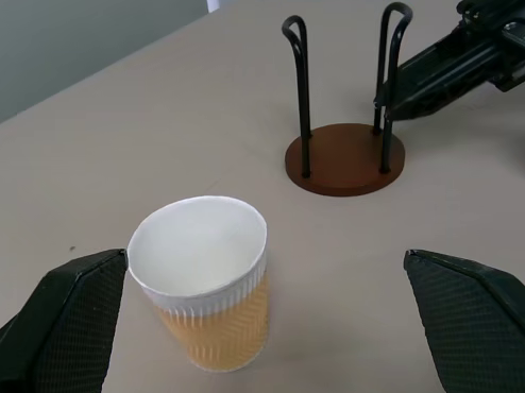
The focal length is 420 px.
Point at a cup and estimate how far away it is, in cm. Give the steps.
Pixel: (196, 253)
Edge pixels: (196, 198), (199, 367)
Apparent size = √((199 - 196)² + (367 - 198)²) = 169 px
Physical size ≈ 9.8 cm
Depth = focal length · physical size / apparent size = 420 · 9.8 / 169 = 24.4 cm
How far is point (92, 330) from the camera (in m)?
0.080
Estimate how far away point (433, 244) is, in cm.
29.0
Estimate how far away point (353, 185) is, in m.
0.342
